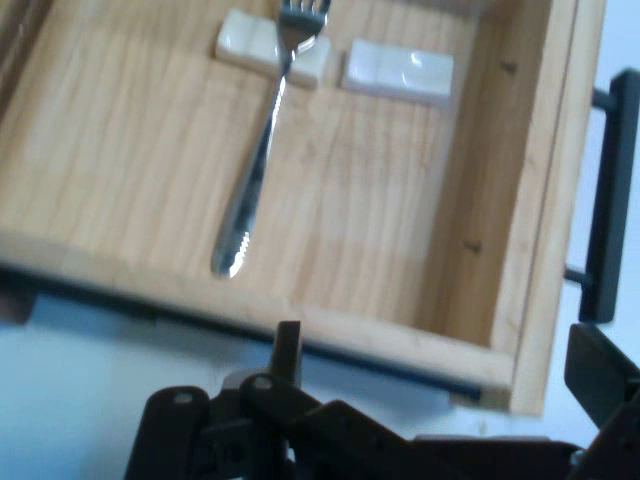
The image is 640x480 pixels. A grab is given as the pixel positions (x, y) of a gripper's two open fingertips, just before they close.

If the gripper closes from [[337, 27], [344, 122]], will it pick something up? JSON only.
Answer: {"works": false, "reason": "slips"}

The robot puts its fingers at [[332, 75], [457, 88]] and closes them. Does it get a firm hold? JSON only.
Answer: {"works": false, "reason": "blocked"}

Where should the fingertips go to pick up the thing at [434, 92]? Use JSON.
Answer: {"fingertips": [[392, 111], [399, 42]]}

